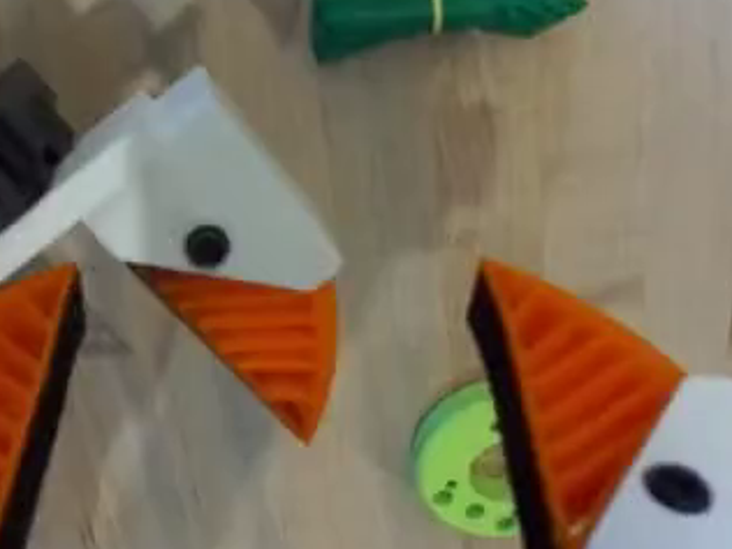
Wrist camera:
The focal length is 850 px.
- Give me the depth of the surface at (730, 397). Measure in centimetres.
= 13.8
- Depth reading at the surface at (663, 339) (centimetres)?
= 42.3
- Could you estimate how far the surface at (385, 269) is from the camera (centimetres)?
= 38.7
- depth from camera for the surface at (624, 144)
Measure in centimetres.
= 37.6
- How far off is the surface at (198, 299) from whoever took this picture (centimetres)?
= 19.9
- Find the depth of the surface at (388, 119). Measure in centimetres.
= 35.6
